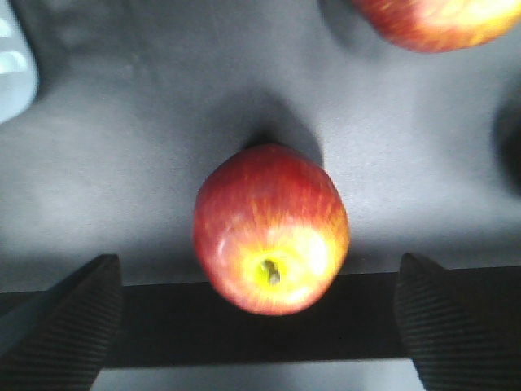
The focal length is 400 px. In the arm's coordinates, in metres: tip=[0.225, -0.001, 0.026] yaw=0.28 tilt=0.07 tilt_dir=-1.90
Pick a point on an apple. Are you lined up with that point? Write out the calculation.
Apple: pixel (272, 227)
Where the gripper would land: (263, 216)
Gap right in the picture ≈ 0.004 m
Gap up in the picture ≈ -0.004 m
Picture right, in the arm's axes = (cos(yaw), sin(yaw)) = (cos(0.28), sin(0.28)) = (0.961, 0.276)
Picture up, in the arm's axes = (-sin(yaw), cos(yaw)) = (-0.276, 0.961)
Move = gap right × picture right + gap up × picture up = 0.004 × (0.961, 0.276) + (-0.004) × (-0.276, 0.961) = (0.005, -0.003) m
Target = tip + move = (0.225, -0.001) + (0.005, -0.003) = (0.230, -0.004) m
Length of the move = √(0.005² + (-0.003)²) = 0.006 m
Lined up (within 0.02 m)? 0.006 < 0.02, so yes
